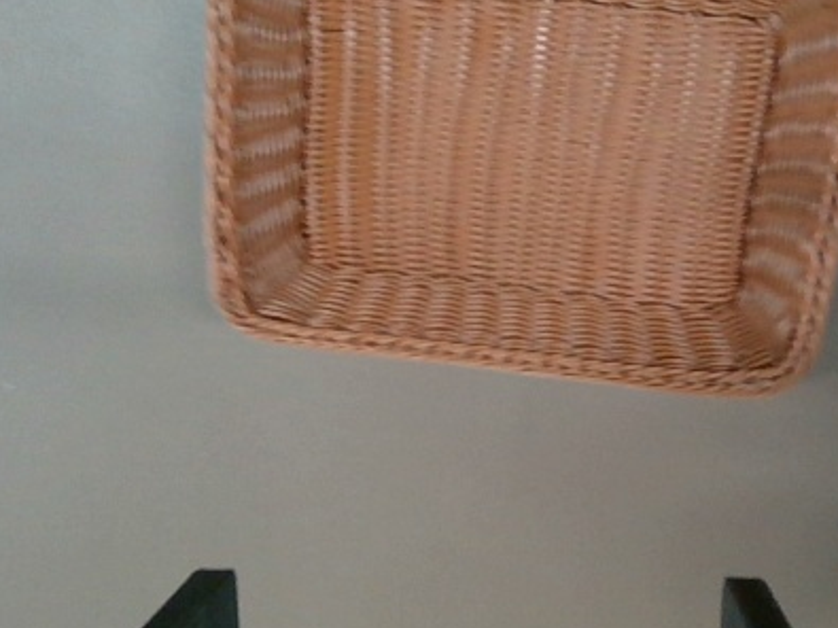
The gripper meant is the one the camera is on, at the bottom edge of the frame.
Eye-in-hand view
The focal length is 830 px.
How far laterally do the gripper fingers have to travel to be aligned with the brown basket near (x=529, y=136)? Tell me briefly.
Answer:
Something like 0.8cm right.
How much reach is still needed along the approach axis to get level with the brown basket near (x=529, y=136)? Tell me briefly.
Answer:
About 34.4cm along the axis.
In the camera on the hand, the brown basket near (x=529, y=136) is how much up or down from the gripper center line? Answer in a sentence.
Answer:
Move 13.7cm up.
